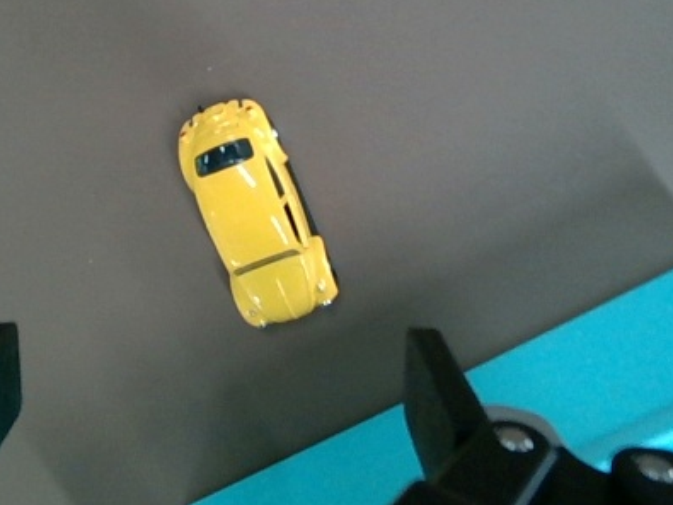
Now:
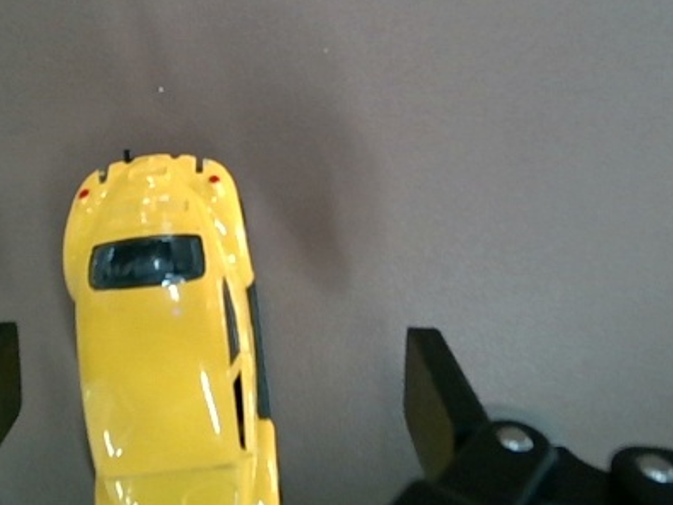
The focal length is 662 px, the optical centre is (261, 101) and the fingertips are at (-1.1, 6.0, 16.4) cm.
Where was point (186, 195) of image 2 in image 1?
[236, 120]
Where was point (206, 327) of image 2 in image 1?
[261, 183]
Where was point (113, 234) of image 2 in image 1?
[203, 149]
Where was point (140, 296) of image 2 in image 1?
[224, 174]
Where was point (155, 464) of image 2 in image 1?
[255, 257]
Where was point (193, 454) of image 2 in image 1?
[273, 249]
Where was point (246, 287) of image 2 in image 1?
[283, 162]
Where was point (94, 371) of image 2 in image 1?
[211, 217]
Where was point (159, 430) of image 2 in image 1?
[252, 240]
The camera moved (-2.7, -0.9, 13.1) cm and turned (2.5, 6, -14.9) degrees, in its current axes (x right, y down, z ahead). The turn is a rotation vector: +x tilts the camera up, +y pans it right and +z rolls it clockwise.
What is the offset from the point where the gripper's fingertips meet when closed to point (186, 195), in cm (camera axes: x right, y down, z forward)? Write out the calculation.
Same point in image 1: (236, 120)
Lens distortion: small
With the camera's turn undone = (236, 120) rotated by (-2.5, -6, 14.9) degrees = (159, 133)
Disparity in y = 133 − 195 = -62 px
Pixels from centre = 133 − 101 = 32 px
Depth = (focal length × move down − pixels from centre × move ahead) / disparity = (662 × (-0.9) − 32 × 13.1) / (-62) = (-595.8 − 419.2) / (-62) = -1015 / (-62) = 16.4 cm
Right of the camera = (x − centre x) × depth / focal length = (186 − 261) × 16.4 / 662 = -1.9 cm
Down from the camera = (y − centre y) × depth / focal length = (195 − 101) × 16.4 / 662 = 2.3 cm
From the fingertips = (right, down, depth) − fingertips = (-1.9, 2.3, 16.4) − (-1.1, 6.0, 16.4) = (-0.8, -3.7, 0.0) cm
Would the fingertips close on that exact spot? no
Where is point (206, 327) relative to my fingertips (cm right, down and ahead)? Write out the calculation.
Same point in image 1: (261, 183)
Lens distortion: small
With the camera's turn undone = (261, 183) rotated by (-2.5, -6, 14.9) degrees = (167, 201)
Disparity in y = 201 − 327 = -126 px
Pixels from centre = 201 − 101 = 100 px
Depth = (focal length × move down − pixels from centre × move ahead) / disparity = (662 × (-0.9) − 100 × 13.1) / (-126) = (-595.8 − 1310) / (-126) = -1905.8 / (-126) = 15.1 cm
Right of the camera = (x − centre x) × depth / focal length = (206 − 261) × 15.1 / 662 = -1.3 cm
Down from the camera = (y − centre y) × depth / focal length = (327 − 101) × 15.1 / 662 = 5.2 cm
From the fingertips = (right, down, depth) − fingertips = (-1.3, 5.2, 15.1) − (-1.1, 6.0, 16.4) = (-0.2, -0.8, -1.3) cm
Would the fingertips close on that exact spot? yes
